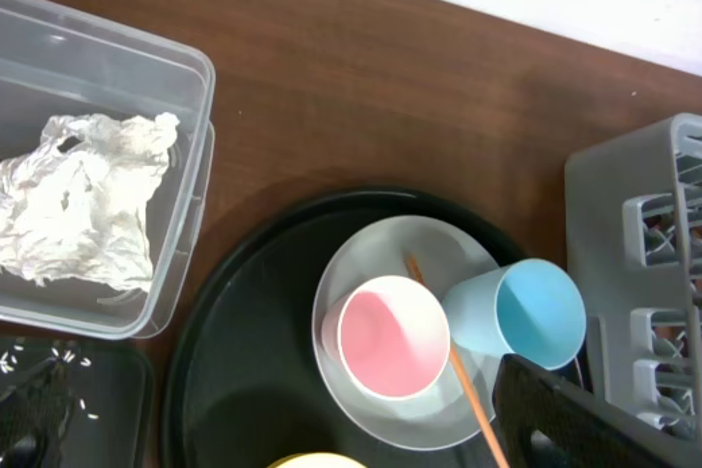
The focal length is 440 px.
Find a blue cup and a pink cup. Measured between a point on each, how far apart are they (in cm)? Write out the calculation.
Blue cup: at (515, 310), depth ≈ 34.5 cm
Pink cup: at (386, 333), depth ≈ 29.5 cm
Gap in the image plane ≈ 11.4 cm
Depth gap = 34.5 − 29.5 = 5.0 cm
Total distance = √(gap in the image plane² + depth gap²) = √(11.4² + 5.0²) = 12.4 cm
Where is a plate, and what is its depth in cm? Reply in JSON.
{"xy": [427, 422], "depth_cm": 35.6}
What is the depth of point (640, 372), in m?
0.352
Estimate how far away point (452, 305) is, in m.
0.370
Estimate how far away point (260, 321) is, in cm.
35.2
